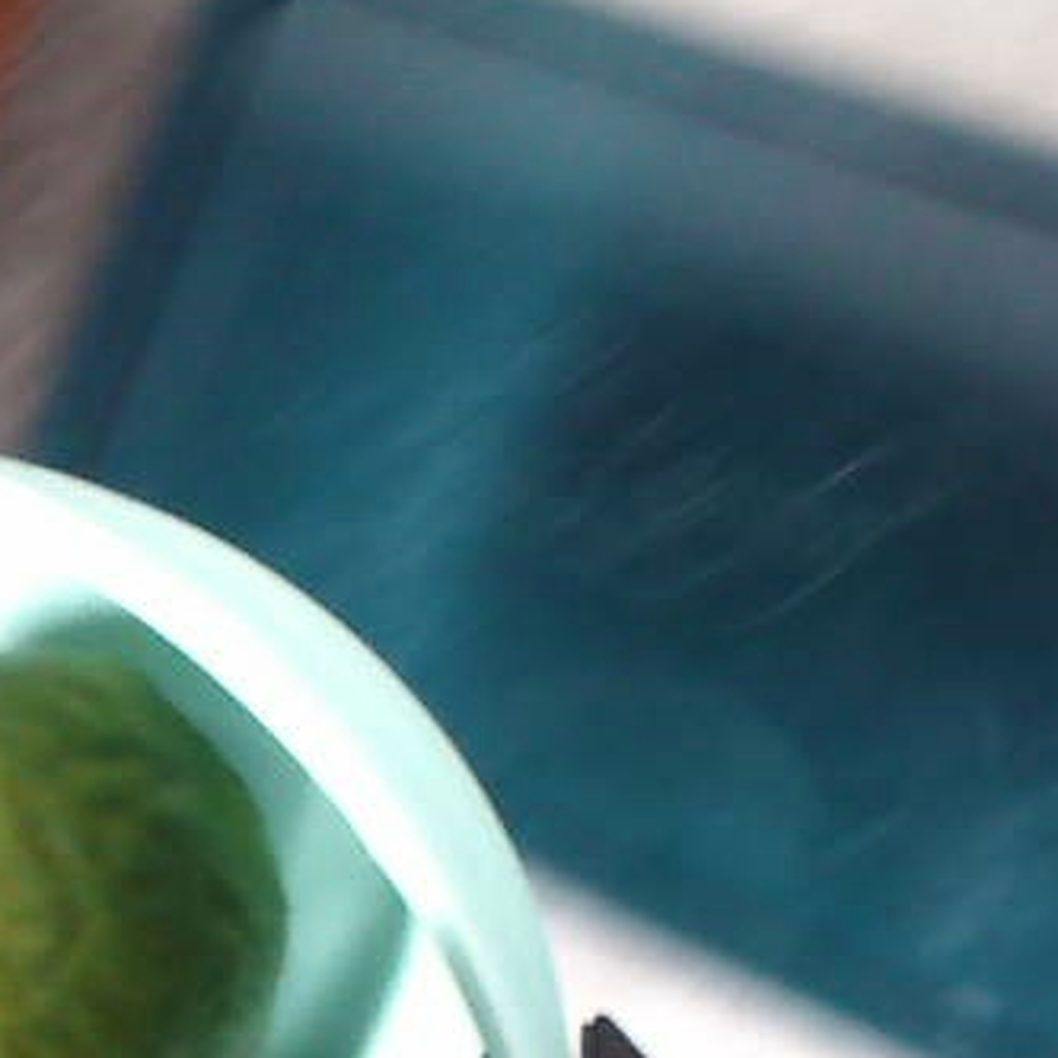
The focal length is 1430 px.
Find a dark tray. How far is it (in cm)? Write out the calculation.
Location: (922, 549)
Edge pixels: (599, 889), (917, 117)
Size in pixels = √((917 - 599)² + (889 - 117)²) = 835 px
True size ≈ 15.6 cm
Distance from the camera = focal length × true size / size in pixels = 1430 × 15.6 / 835 = 26.7 cm
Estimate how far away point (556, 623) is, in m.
0.281
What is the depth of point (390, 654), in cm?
28.7
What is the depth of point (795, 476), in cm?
27.2
